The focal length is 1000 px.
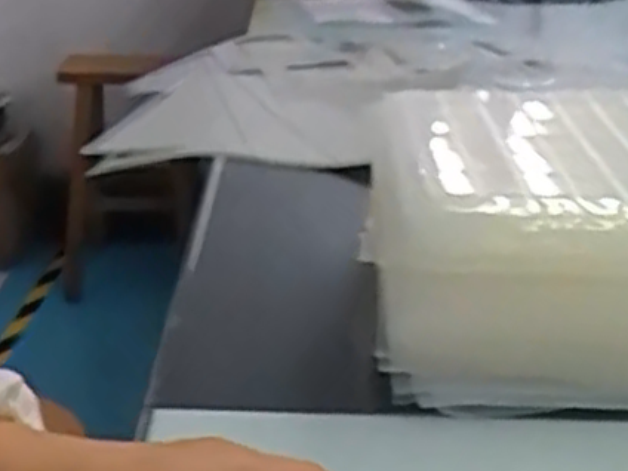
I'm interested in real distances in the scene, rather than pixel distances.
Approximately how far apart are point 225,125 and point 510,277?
3.328 ft

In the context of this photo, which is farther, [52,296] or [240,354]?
[52,296]

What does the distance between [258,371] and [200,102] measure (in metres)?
0.583

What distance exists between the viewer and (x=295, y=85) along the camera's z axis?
5.243 feet

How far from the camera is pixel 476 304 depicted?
0.614 m

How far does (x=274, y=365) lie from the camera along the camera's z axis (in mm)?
1145

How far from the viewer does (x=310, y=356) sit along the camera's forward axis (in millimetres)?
1103

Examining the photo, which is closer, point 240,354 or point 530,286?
point 530,286

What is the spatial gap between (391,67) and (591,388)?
1016mm

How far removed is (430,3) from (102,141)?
1.257m

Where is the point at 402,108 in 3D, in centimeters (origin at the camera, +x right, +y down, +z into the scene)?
(7.5, -10.7, 84.9)

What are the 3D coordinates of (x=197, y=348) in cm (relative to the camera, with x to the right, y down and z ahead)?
(-14.6, 14.3, 126.8)

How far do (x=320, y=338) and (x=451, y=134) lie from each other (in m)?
0.376

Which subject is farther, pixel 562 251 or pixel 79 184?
pixel 79 184

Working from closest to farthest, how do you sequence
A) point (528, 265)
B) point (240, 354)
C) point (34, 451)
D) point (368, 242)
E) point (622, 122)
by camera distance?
point (34, 451), point (528, 265), point (368, 242), point (622, 122), point (240, 354)

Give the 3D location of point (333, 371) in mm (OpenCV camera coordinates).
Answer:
(21, 144, 1067)

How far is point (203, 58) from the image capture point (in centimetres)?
169.6

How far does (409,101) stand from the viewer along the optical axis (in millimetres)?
855

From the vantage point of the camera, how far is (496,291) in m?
0.613

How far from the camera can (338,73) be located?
1594 millimetres

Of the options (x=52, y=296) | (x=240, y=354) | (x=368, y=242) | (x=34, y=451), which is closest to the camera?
(x=34, y=451)

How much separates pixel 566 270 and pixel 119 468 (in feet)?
1.083

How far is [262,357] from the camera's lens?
1175 millimetres
